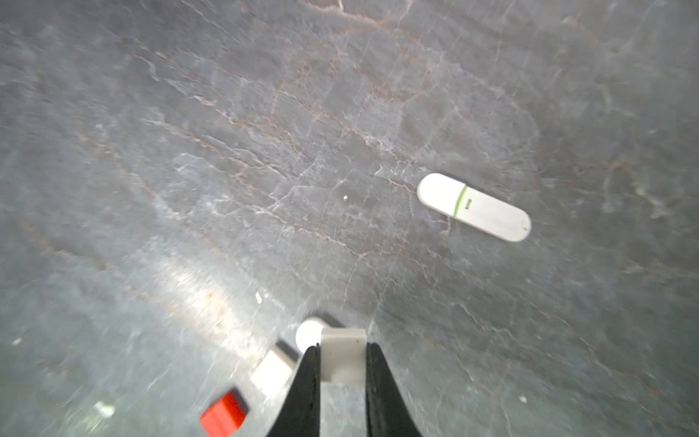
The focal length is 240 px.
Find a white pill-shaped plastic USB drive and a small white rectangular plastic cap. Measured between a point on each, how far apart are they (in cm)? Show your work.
White pill-shaped plastic USB drive: pixel (445, 195), depth ≈ 12.9 cm
Small white rectangular plastic cap: pixel (343, 343), depth ≈ 9.4 cm
Gap across the image ≈ 7.8 cm
Depth gap = 12.9 - 9.4 = 3.5 cm
Total distance = sqrt(gap across the image^2 + depth gap^2) = sqrt(7.8^2 + 3.5^2) = 8.5 cm
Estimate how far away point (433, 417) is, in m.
0.130
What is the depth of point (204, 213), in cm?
14.2
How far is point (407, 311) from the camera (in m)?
0.134
